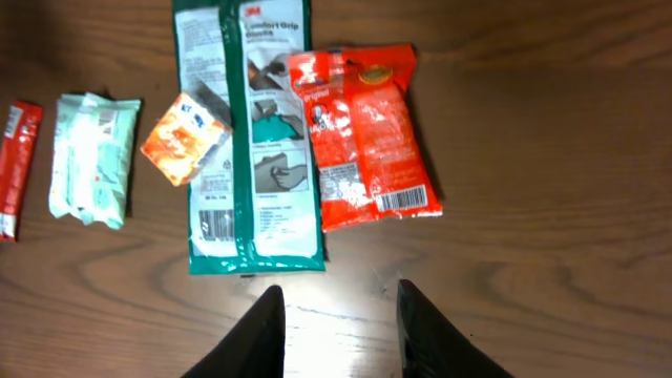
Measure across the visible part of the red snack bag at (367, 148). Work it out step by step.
Physical size ~ 15.6 cm
Endpoints: (349, 48), (380, 218)
Size in the image = sqrt((380 - 349)**2 + (218 - 48)**2) = 173 px
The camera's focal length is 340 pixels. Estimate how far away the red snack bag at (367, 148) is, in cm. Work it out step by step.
Depth = focal length * physical size / size in the image = 340 * 15.6 / 173 = 30.7 cm
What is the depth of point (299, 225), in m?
0.321
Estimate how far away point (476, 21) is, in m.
0.306
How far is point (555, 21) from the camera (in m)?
0.299
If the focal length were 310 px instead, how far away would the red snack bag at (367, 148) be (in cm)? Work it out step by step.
Depth = focal length * physical size / size in the image = 310 * 15.6 / 173 = 28.0 cm
